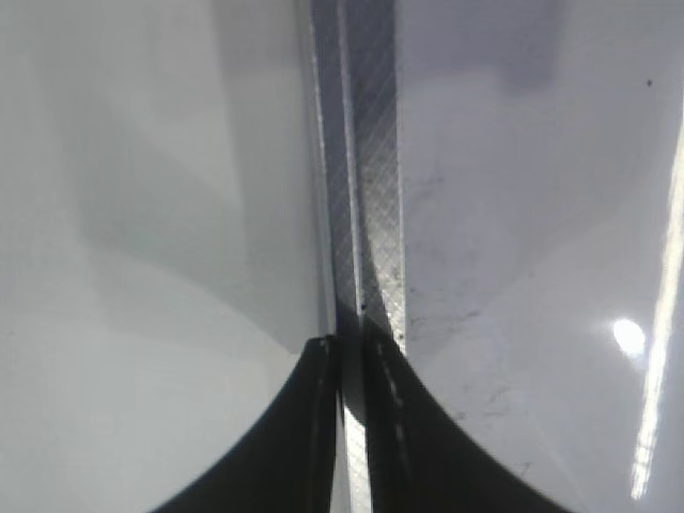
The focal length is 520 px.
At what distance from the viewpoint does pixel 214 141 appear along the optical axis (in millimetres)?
99

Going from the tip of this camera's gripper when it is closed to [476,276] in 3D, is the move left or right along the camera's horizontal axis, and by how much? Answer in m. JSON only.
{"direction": "right", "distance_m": 0.027}

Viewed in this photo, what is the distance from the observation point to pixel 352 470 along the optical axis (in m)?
0.131

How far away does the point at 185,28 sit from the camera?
0.092 metres

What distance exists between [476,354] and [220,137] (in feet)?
0.247

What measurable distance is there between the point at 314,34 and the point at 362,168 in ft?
0.084

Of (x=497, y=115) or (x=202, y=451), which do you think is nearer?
(x=497, y=115)

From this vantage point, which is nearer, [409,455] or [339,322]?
[409,455]

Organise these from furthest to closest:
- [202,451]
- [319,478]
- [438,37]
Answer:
[202,451] > [438,37] > [319,478]

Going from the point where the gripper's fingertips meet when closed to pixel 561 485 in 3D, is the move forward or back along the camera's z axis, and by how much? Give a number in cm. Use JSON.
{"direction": "forward", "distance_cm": 2.6}

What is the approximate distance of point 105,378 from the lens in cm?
11.4

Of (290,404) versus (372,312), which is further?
(372,312)

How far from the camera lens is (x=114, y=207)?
101mm

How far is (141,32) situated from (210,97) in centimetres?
1.5

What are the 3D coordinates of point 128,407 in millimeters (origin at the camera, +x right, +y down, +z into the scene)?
(-47, 37, 117)

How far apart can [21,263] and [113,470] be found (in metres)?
0.054

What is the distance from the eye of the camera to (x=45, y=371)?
0.111 m

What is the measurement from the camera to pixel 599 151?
109 millimetres

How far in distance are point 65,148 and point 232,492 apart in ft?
0.221

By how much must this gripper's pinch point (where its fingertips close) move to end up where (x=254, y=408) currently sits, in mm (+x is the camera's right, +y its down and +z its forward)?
(-23, 5, 4)

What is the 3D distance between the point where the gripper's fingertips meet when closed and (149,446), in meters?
0.049

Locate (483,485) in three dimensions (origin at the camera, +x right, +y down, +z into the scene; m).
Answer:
(0.018, 0.031, 0.066)

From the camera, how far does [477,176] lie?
0.351 feet

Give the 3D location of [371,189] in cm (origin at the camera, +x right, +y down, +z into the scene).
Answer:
(0.6, -1.0, 10.4)

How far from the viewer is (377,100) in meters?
0.098

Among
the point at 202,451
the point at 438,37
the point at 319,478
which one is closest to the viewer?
the point at 319,478
